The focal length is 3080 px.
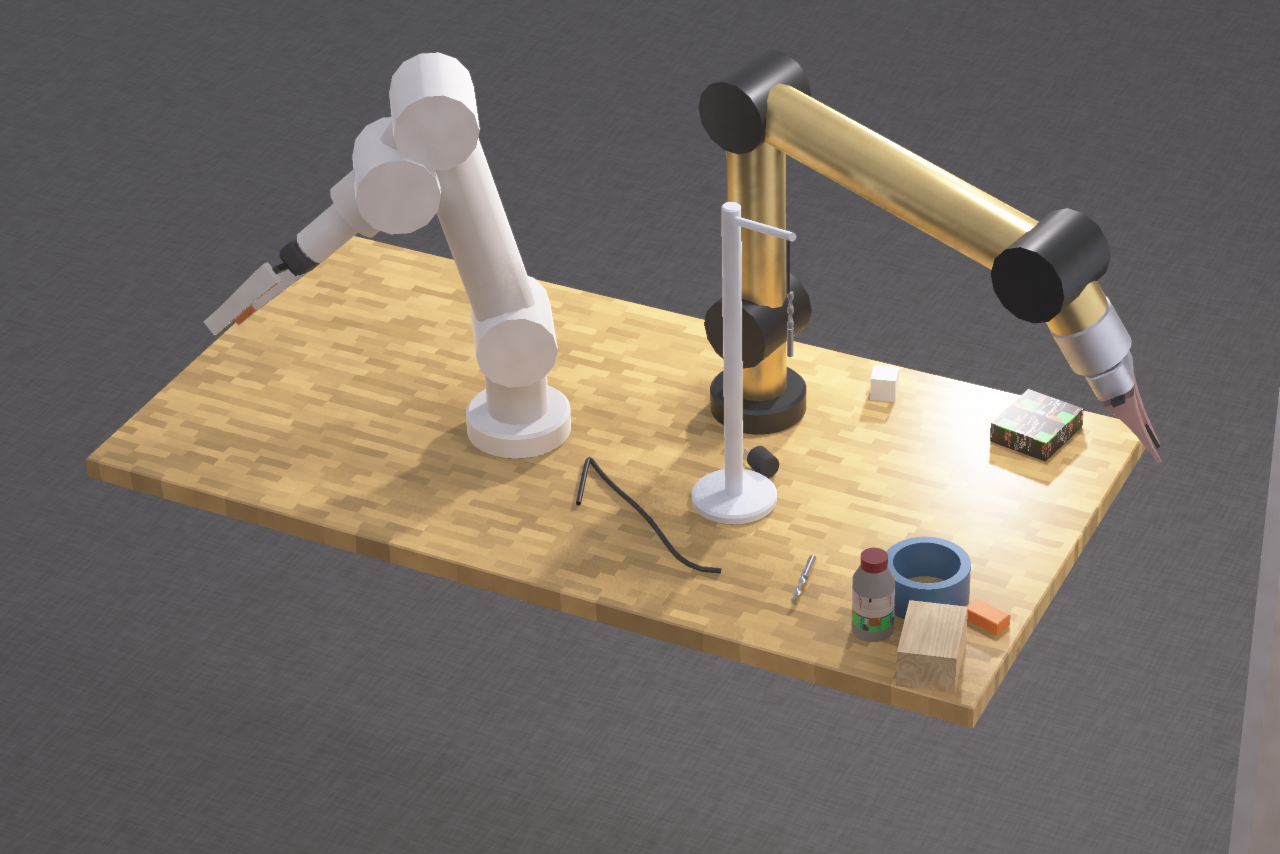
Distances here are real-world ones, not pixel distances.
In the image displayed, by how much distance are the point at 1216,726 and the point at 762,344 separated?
131.4cm

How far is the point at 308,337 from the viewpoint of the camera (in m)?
3.963

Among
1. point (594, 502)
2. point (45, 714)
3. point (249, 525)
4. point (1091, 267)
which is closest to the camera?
point (1091, 267)

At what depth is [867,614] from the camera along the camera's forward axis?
11.131 feet

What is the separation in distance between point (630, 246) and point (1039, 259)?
2622mm

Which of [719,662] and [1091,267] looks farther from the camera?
[719,662]

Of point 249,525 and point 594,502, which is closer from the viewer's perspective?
point 594,502

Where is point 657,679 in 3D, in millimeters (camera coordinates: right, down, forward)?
(27, 389, 4751)

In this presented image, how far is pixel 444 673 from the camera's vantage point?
15.672 ft

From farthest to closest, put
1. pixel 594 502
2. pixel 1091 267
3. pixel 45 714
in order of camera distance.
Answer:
pixel 45 714
pixel 594 502
pixel 1091 267

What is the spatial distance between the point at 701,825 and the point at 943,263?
1.621 m

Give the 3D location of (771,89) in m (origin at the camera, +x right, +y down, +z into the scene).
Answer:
(0.150, -0.385, 3.517)

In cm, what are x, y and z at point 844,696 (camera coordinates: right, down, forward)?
(31.2, 41.2, 470.6)

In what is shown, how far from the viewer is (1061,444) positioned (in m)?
3.713

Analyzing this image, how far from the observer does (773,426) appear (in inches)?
147.48

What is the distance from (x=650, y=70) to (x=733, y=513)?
9.638ft

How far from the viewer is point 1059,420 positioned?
3.714 m

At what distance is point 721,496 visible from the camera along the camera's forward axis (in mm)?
3626

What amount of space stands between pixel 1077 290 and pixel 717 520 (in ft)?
1.832

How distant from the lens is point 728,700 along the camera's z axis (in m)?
4.705

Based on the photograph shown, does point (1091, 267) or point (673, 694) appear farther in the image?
point (673, 694)

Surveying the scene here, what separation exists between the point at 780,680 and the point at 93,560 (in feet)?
3.818

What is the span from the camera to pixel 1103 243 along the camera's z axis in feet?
10.820
